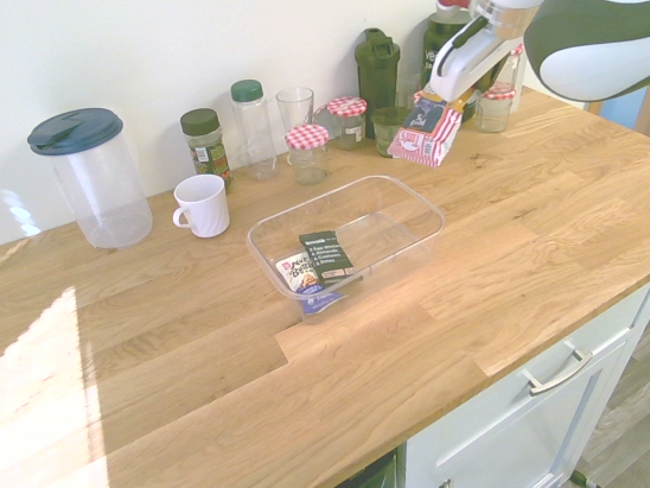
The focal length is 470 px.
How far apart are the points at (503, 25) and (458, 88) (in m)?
0.09
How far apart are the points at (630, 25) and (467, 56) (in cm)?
19.4
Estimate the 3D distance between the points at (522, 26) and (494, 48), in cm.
5.8
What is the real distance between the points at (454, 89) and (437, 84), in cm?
2.1
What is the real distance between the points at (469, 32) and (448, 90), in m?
0.07
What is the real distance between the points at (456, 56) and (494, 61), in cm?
8.4
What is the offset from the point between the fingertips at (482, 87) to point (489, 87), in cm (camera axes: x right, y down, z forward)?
0.5, 0.4, -1.6
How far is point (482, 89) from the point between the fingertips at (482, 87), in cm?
2.1
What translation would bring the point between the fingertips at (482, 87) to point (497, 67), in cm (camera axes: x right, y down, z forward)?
0.2, -1.2, -6.0
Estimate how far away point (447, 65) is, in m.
0.50
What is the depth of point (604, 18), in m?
0.32
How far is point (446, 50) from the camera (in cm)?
48.6
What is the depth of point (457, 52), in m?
0.50
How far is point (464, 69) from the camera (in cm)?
50.5
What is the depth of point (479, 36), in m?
0.50
